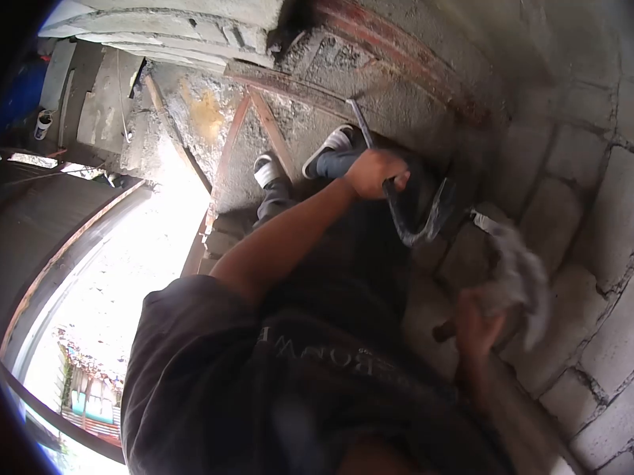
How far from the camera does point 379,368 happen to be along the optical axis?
0.215 metres

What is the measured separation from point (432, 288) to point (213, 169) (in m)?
1.331

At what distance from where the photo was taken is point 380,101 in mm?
735

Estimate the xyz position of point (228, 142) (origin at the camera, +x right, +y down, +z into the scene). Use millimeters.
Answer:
(-442, -456, 1073)

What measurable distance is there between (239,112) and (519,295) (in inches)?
47.51

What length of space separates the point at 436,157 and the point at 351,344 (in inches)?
35.14

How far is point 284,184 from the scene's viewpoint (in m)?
1.134

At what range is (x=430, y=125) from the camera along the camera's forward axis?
812 millimetres

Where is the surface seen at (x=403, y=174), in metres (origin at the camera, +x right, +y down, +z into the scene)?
(0.140, -0.105, 0.373)

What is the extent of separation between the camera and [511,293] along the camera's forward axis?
0.571 ft

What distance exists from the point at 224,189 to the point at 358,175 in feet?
3.231

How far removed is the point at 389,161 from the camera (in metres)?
0.371

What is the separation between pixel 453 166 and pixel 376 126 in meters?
0.357

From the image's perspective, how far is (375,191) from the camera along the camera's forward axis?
0.380 m

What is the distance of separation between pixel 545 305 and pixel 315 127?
3.250 ft

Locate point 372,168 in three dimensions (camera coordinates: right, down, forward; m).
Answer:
(0.089, -0.114, 0.379)

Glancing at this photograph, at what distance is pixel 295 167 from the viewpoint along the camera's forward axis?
3.318 feet

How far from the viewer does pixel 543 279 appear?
142mm
